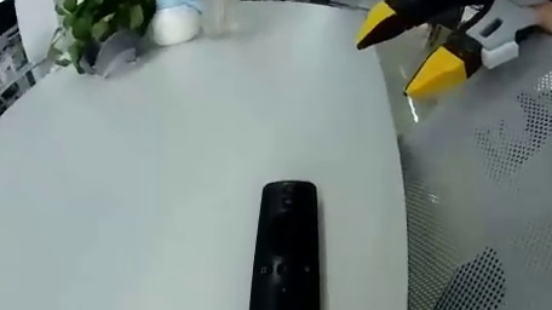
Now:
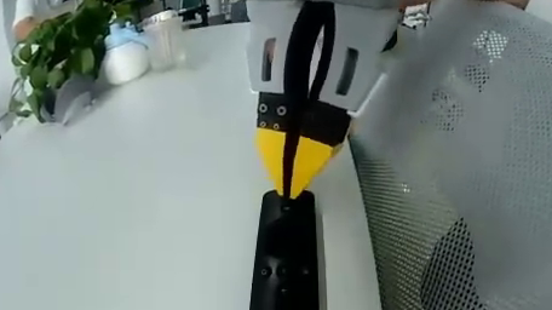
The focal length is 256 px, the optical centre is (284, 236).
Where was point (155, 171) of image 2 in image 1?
[196, 140]
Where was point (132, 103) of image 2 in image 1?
[178, 67]
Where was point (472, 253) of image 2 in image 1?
[500, 286]
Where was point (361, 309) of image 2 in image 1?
out of view
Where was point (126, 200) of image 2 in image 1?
[161, 165]
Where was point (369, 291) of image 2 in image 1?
[396, 303]
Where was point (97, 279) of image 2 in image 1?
[120, 243]
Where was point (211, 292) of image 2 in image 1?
[239, 277]
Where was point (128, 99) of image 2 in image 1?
[174, 62]
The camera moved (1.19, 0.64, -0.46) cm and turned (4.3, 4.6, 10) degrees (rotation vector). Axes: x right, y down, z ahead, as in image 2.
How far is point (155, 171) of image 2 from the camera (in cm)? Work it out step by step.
In image 1: (196, 140)
Lens distortion: too large to triangulate
Depth by eye ~ 21.7 cm
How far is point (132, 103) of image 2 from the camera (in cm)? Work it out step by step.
In image 1: (178, 67)
Lens distortion: too large to triangulate
Depth by eye ~ 33.3 cm
